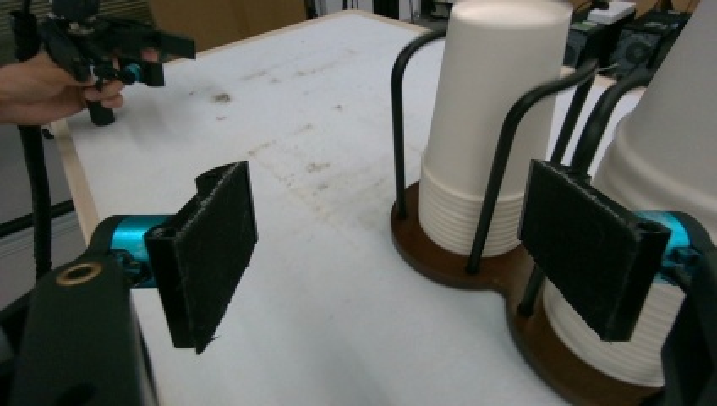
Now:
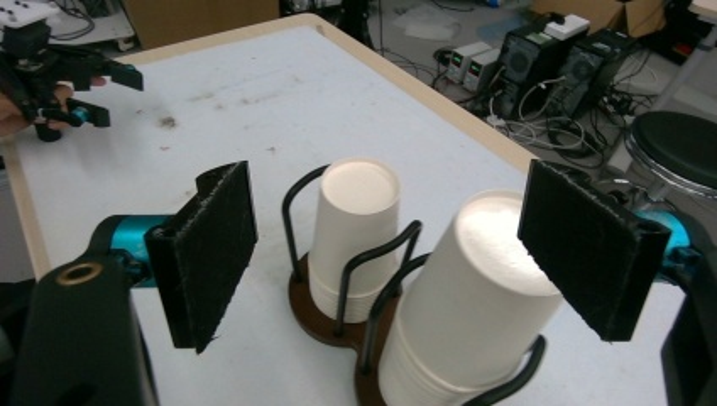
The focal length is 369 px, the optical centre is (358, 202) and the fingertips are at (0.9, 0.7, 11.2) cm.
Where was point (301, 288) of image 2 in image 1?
[409, 225]
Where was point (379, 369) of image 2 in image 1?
[547, 309]
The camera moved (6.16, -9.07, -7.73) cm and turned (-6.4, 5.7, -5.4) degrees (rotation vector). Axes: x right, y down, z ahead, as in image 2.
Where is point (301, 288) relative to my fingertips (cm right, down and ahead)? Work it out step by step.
Match in image 1: (409, 225)
Lens distortion: small
Without the rotation = (409, 225) rotated by (6.4, -5.7, 5.4) degrees = (372, 187)
Disparity in y = 187 - 288 = -101 px
Pixels from centre = 187 - 202 = -15 px
Depth = (focal length × move down - pixels from centre × move ahead) / disparity = (369 × (-9.07) - (-15) × (-7.73)) / (-101) = (-3346.83 - 115.95) / (-101) = -3462.78 / (-101) = 34.3 cm
Right of the camera = (x - centre x) × depth / focal length = (301 - 358) × 34.3 / 369 = -5.3 cm
Down from the camera = (y - centre y) × depth / focal length = (288 - 202) × 34.3 / 369 = 8.0 cm
From the fingertips = (right, down, depth) - fingertips = (-5.3, 8.0, 34.3) - (0.9, 0.7, 11.2) = (-6.2, 7.3, 23.1) cm
Would the fingertips close on that exact spot? no
